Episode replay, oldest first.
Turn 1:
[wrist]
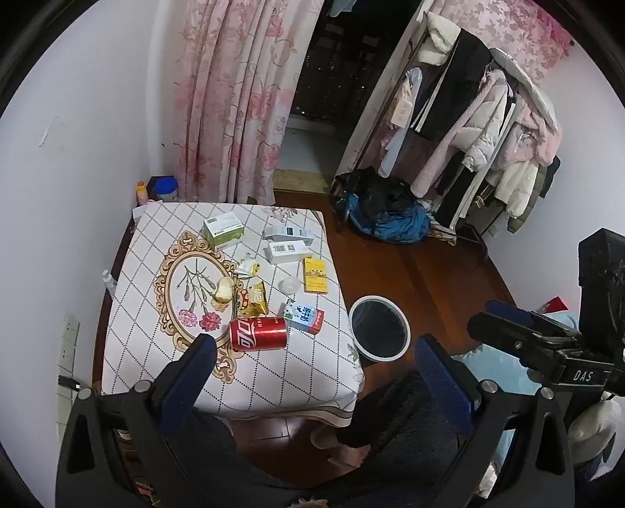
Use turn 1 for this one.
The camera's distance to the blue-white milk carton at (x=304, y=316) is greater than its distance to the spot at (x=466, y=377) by 42.5 cm.
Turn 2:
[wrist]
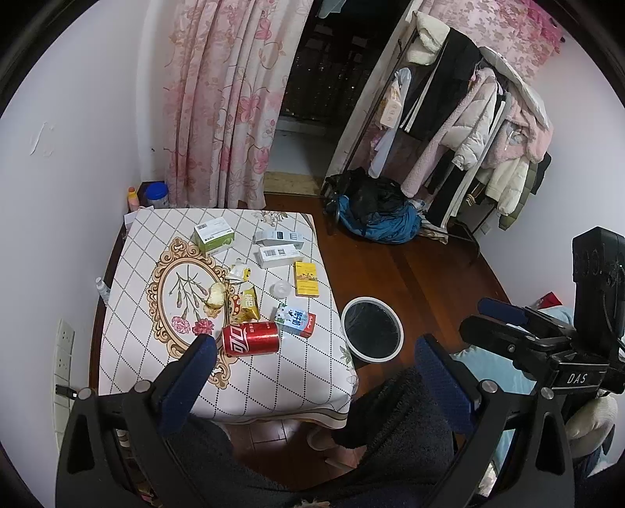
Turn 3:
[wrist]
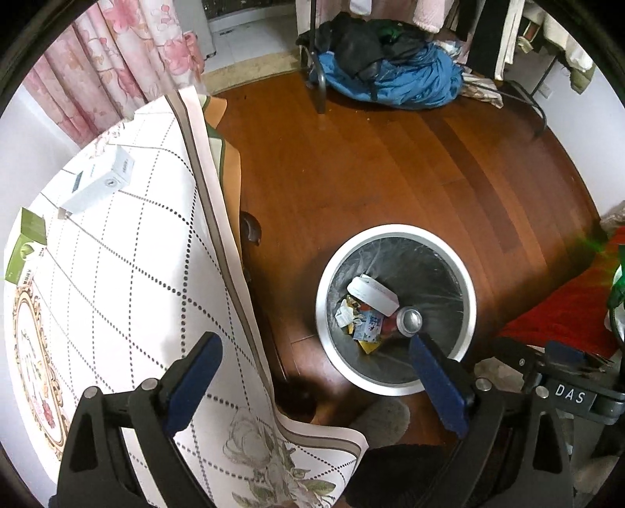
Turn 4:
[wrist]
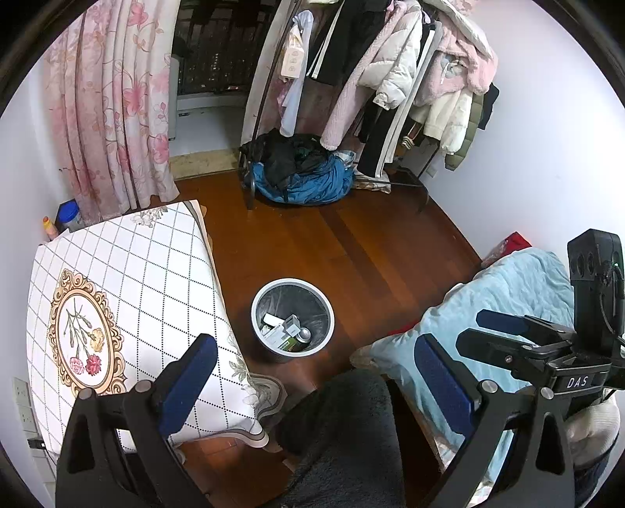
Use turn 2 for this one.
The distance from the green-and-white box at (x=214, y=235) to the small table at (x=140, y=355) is 32.8 cm.
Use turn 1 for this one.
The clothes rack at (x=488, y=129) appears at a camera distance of 79.2 cm.
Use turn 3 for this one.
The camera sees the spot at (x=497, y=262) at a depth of 60.0 cm.
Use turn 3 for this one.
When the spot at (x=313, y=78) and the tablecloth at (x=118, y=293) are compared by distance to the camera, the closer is the tablecloth at (x=118, y=293).
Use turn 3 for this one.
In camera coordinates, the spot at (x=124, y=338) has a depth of 14.1 cm.
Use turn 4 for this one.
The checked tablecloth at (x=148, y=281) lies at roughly 43.2 cm from the camera.
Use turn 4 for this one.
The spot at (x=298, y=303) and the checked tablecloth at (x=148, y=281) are 49.2 cm apart.
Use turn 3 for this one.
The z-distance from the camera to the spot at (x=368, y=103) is 76.8 cm.
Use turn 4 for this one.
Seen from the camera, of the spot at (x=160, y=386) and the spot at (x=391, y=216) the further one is the spot at (x=391, y=216).
